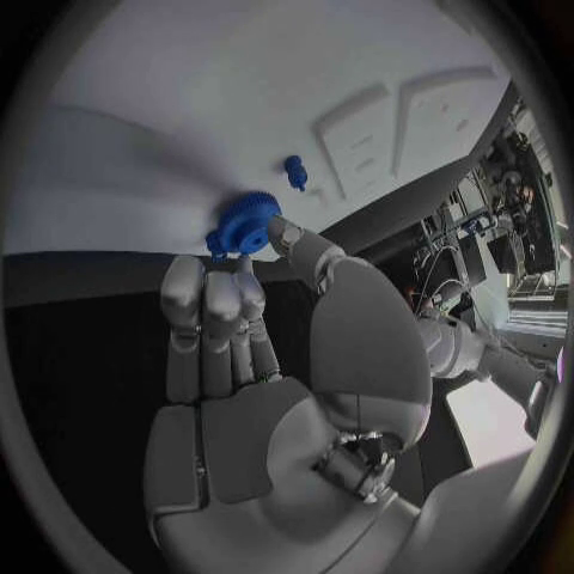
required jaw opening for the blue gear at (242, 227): 0.045 m
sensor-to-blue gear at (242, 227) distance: 0.129 m
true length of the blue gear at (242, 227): 0.077 m
